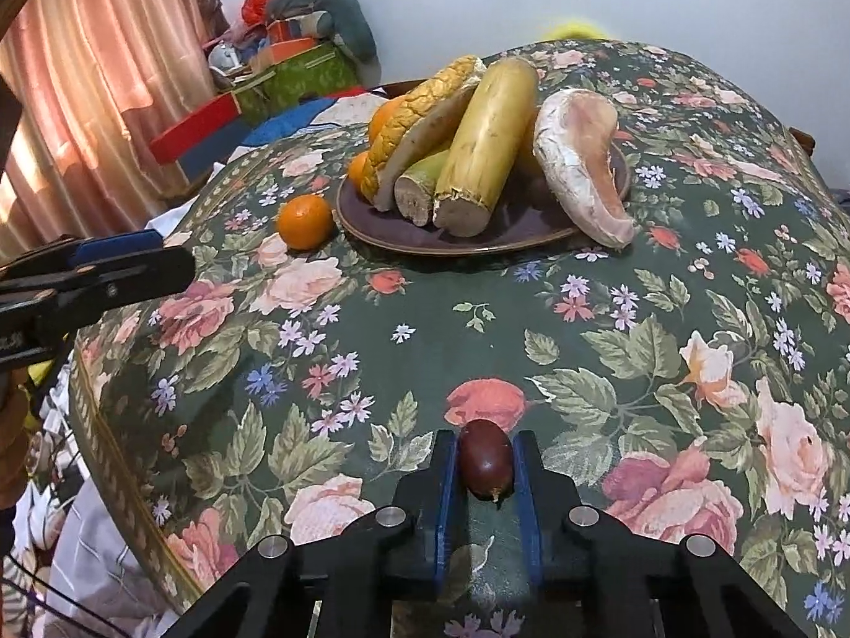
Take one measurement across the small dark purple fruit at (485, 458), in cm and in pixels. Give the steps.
True size ≈ 2.6 cm
Opposite edges: (485, 420), (485, 500)
Size in pixels = 500 − 420 = 80 px
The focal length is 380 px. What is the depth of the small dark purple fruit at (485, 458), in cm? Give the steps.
Distance = focal length × true size / size in pixels = 380 × 2.6 / 80 = 12.3 cm
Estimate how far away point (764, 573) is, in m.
0.087
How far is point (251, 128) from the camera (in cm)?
88.8
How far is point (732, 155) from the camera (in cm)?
28.0
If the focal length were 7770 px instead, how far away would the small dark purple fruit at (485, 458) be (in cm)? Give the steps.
Distance = focal length × true size / size in pixels = 7770 × 2.6 / 80 = 252.5 cm
